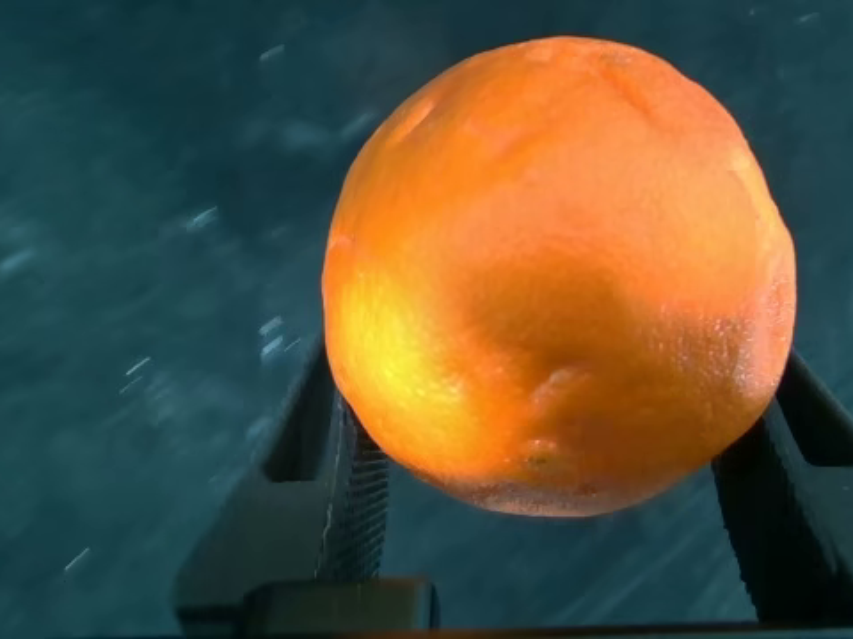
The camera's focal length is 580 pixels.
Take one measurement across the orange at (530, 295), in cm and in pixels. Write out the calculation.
True size ≈ 5.7 cm
Opposite edges: (353, 408), (752, 156)
Size in the image = √((752 − 353)² + (408 − 156)²) = 472 px
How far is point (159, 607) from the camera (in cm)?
15.6
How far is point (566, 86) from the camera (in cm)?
6.4
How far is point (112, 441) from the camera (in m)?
0.137
